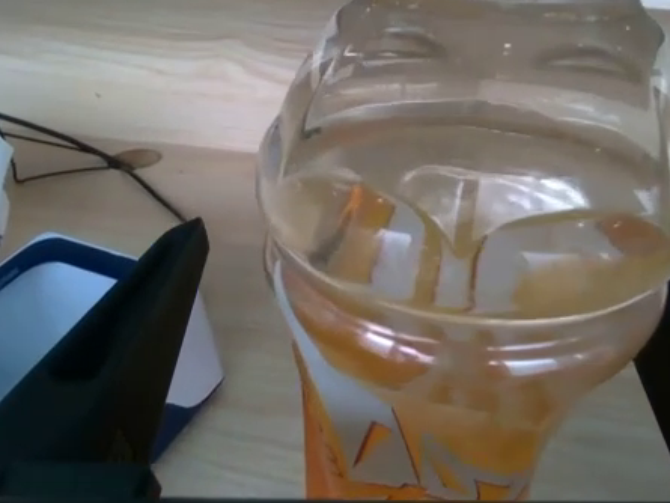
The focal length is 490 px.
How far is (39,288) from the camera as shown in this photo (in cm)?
21.6

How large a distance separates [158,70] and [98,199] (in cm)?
12.9

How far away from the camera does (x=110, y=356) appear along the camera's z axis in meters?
0.081

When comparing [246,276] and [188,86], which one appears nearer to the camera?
[246,276]

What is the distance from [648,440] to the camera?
0.213m

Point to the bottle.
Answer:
[472,283]

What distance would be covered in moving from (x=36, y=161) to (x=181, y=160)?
13.5cm

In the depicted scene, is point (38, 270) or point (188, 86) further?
point (188, 86)

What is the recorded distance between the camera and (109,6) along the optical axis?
0.424 m

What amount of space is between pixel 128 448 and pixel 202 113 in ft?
1.399

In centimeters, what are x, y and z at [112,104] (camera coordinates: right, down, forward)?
(-21.5, -14.2, 48.6)

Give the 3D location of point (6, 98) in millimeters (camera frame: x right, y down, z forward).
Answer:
(-334, -156, 519)

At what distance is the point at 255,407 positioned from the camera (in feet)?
0.787

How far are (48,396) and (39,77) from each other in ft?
1.706

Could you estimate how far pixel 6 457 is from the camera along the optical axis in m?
0.064

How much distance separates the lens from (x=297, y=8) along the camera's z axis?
385mm

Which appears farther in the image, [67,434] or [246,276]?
[246,276]

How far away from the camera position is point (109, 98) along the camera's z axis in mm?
484
